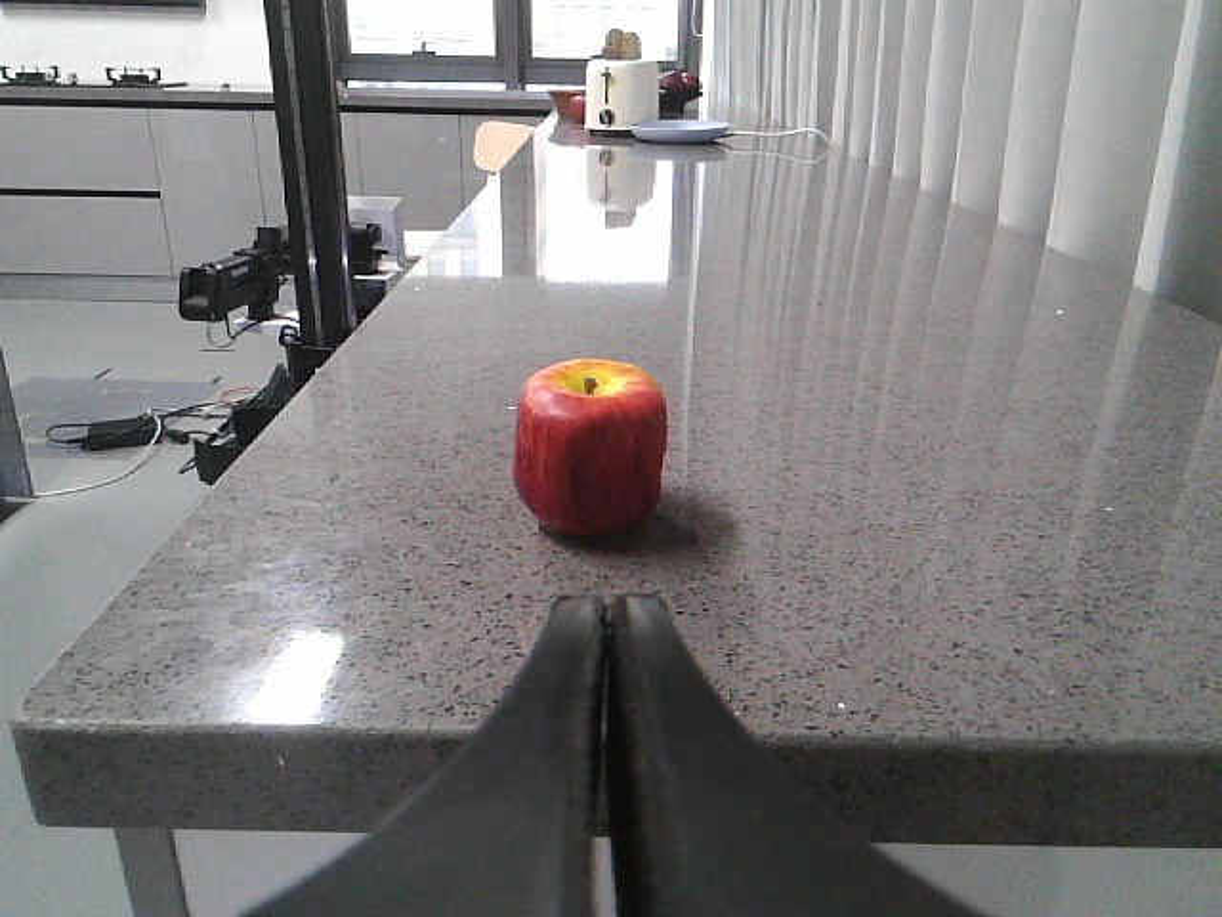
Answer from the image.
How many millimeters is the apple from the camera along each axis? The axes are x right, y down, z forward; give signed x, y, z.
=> (-11, 8, 364)
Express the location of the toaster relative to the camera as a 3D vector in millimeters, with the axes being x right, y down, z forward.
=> (19, -789, 2229)
